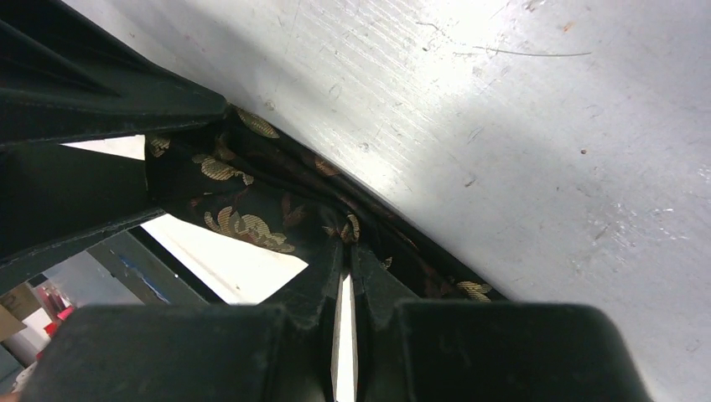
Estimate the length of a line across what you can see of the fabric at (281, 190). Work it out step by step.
Actual span ≈ 13.0 cm
Edge pixels: (146, 140), (448, 253)
Span in pixels = sqrt((448 - 146)^2 + (253 - 140)^2) = 322 px
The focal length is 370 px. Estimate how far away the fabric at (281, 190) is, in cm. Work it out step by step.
Distance from the camera = focal length * actual span / span in pixels = 370 * 13.0 / 322 = 14.9 cm
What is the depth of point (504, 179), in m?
0.11
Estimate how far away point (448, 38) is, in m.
0.10
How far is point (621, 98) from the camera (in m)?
0.08
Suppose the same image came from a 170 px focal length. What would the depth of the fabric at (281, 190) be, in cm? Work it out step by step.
Distance from the camera = focal length * actual span / span in pixels = 170 * 13.0 / 322 = 6.9 cm
